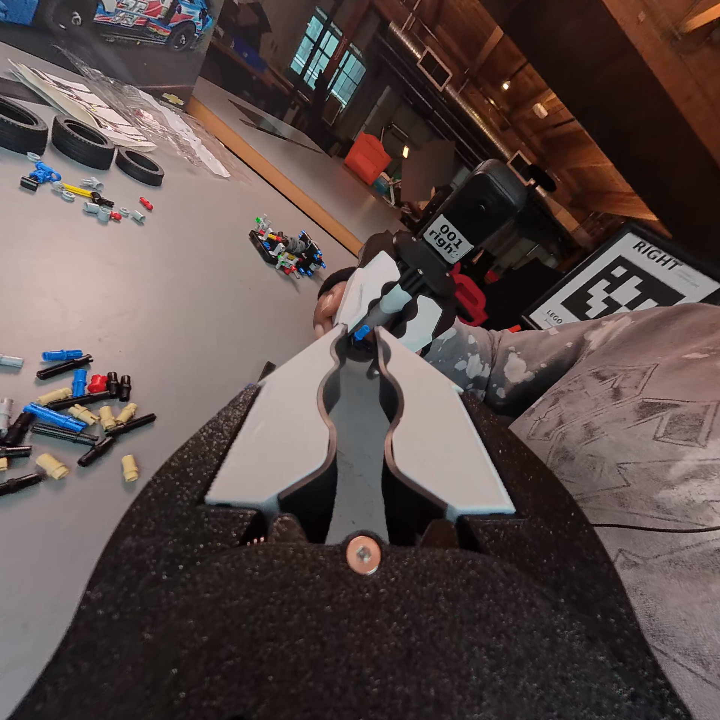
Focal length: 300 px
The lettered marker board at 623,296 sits 26.2 inches from the camera.
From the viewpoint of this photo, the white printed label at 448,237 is 10.3 inches away.
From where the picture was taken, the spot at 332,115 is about 172.6 inches away.
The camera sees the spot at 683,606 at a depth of 6.0 inches.
